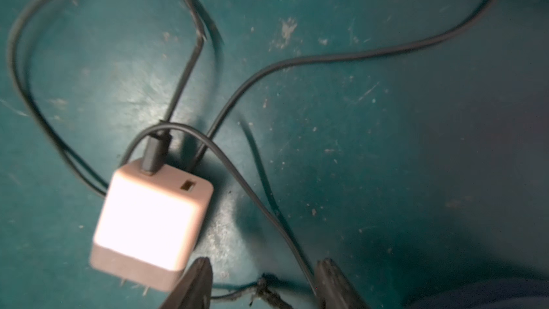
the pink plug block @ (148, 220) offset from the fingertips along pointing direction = 0.9 centimeters
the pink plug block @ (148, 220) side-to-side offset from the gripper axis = Left: 4.8 centimeters
